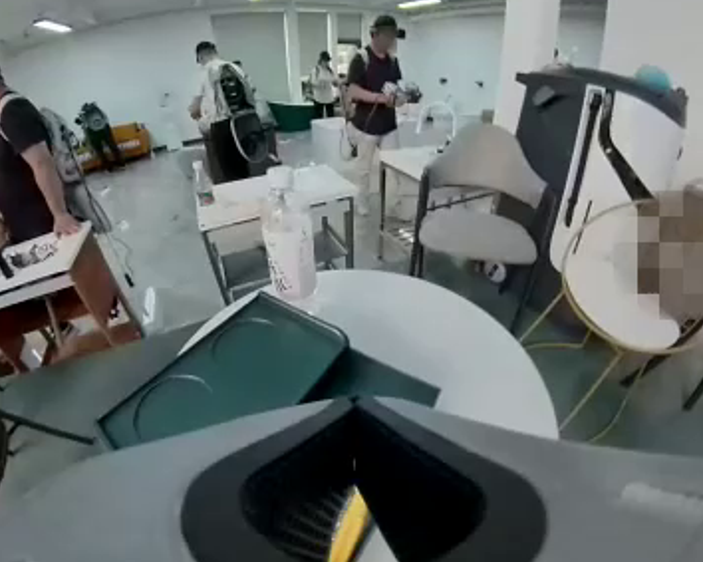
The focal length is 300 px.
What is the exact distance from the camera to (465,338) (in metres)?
0.429

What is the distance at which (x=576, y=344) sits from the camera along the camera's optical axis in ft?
3.925

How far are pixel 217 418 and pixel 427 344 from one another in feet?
0.947

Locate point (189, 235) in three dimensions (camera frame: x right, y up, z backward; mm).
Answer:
(-1507, 404, -2561)

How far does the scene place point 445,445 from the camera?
7.2 centimetres

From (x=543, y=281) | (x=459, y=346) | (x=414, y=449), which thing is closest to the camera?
(x=414, y=449)

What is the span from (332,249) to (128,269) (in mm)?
1833

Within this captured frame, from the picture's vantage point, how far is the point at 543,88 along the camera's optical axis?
3.105ft

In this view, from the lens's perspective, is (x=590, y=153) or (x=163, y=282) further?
(x=163, y=282)

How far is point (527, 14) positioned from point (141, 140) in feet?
19.432

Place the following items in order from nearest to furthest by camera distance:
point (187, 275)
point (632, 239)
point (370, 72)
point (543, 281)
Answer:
point (632, 239), point (543, 281), point (370, 72), point (187, 275)

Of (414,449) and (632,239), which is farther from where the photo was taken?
(632,239)

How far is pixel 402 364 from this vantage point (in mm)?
396

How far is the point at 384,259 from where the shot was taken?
2.166 meters

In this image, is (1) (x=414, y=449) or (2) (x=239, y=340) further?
(2) (x=239, y=340)

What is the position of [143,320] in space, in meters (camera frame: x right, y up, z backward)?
(-1.353, -0.283, -1.740)

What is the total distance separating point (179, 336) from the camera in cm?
137.0

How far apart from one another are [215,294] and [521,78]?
217.0 cm

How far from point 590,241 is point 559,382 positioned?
0.586 metres

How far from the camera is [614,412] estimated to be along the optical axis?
0.944 m

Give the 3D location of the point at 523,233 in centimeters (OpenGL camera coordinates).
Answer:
(68.4, 18.0, -107.8)

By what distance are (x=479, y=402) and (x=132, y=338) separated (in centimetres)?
180.2

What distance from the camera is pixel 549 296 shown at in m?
1.279
